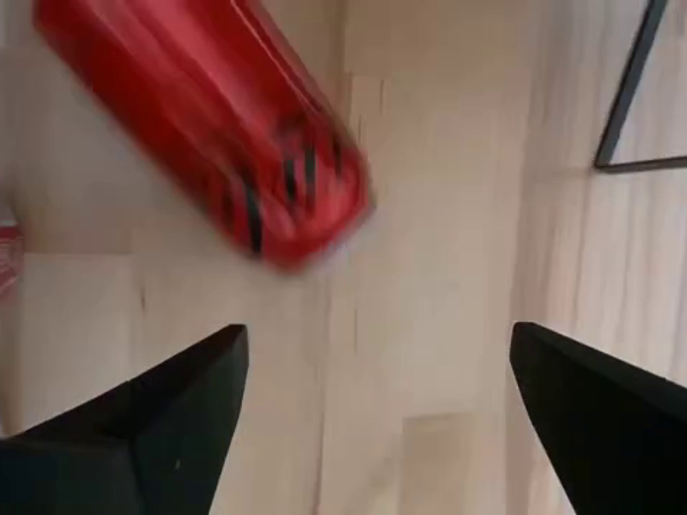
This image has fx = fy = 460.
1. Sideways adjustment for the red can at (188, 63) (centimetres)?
Left by 5.8 centimetres
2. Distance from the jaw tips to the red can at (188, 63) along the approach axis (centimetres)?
5.7 centimetres
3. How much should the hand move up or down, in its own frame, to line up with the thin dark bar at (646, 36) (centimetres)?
Up by 8.6 centimetres
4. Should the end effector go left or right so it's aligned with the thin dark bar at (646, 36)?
Right
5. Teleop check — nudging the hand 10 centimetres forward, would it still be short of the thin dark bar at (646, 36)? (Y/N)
Y
